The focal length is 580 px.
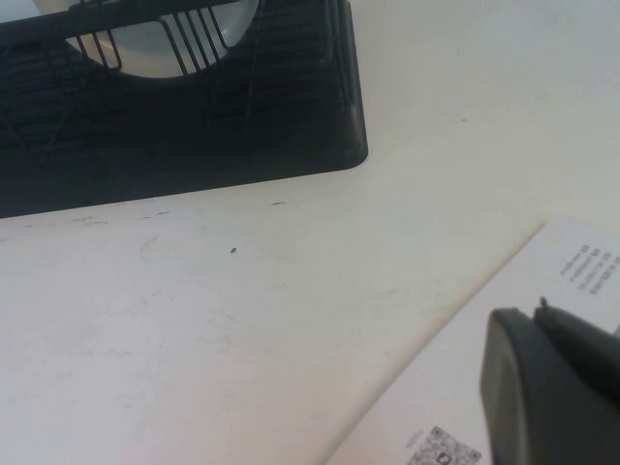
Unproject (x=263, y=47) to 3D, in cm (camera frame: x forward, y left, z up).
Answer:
(49.5, 3.2, 16.1)

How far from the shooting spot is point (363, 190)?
372 mm

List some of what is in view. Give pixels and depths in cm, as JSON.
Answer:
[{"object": "printed paper sheet", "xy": [542, 281], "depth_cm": 28.8}]

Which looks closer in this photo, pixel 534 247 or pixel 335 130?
pixel 534 247

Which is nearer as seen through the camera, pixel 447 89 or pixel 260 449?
pixel 260 449

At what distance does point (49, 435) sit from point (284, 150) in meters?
0.221

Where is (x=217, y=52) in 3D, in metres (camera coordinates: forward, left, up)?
(0.454, 0.065, 0.144)

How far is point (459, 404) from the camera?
0.804 feet

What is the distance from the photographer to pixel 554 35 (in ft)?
1.514

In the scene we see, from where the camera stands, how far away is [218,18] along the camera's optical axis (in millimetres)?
448

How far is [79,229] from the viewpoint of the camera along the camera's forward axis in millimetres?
396

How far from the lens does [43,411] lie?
28.8 centimetres

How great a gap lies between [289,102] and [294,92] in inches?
0.50

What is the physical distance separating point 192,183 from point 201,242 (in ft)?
0.190

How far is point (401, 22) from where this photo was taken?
51.5 centimetres

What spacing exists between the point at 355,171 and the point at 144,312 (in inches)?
6.33

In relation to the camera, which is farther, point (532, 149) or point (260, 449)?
point (532, 149)

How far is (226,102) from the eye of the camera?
441 mm
